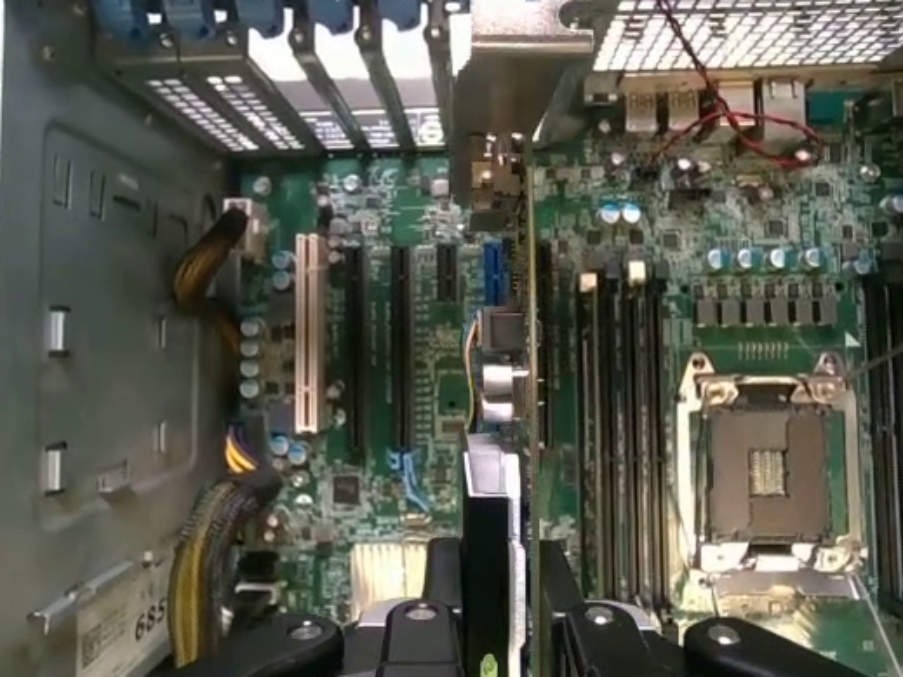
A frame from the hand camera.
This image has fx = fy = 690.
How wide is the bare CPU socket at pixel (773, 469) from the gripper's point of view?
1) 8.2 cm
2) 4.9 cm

2

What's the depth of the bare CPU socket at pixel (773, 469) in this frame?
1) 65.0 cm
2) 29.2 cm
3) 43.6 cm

2

